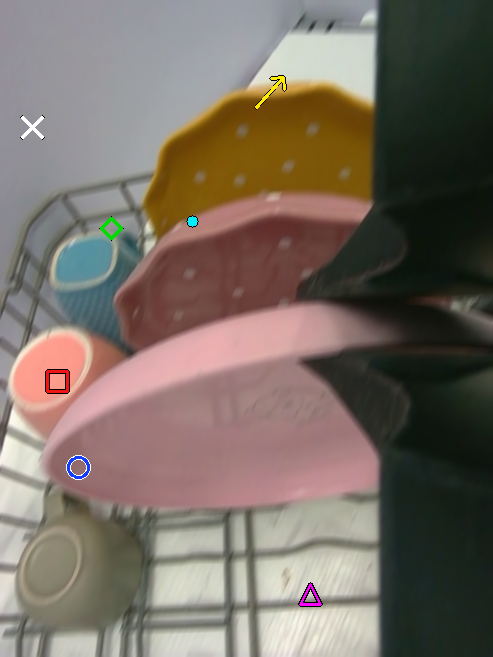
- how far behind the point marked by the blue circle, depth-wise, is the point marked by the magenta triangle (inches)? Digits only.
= 3.7
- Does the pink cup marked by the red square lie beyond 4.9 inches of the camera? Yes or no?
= Yes.
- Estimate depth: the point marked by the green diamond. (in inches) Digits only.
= 17.5
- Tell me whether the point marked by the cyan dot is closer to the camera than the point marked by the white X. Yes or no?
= Yes.
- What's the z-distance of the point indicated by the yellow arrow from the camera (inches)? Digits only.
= 23.2
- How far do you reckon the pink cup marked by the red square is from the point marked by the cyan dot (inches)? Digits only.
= 5.3
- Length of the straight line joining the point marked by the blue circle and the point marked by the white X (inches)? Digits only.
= 11.5
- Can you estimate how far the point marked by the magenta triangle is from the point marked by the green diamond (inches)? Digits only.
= 14.1
